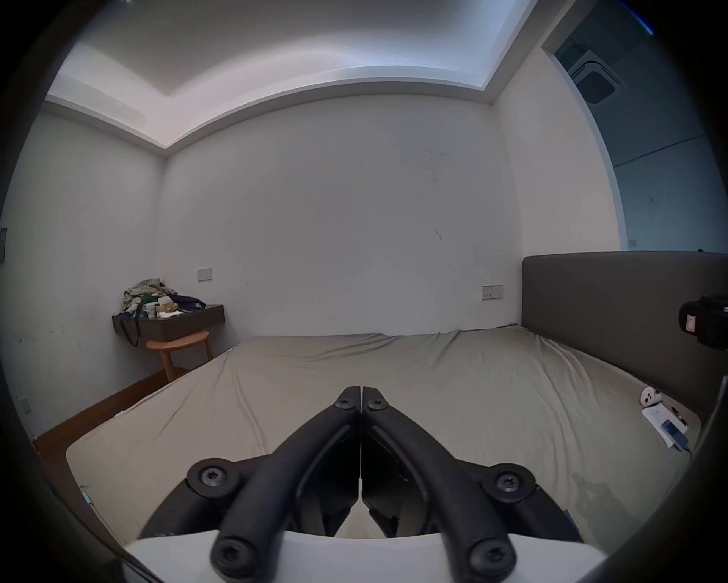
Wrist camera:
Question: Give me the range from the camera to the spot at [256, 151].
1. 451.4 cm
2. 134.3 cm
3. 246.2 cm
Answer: 2

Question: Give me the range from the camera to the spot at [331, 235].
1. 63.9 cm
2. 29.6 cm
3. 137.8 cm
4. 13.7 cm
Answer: 3

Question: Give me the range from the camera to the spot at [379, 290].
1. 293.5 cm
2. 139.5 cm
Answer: 2

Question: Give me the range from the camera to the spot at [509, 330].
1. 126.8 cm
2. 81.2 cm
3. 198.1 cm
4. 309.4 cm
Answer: 1

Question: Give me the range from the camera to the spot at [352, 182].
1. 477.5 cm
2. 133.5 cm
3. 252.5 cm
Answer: 2

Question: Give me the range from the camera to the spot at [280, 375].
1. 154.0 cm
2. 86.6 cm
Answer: 2

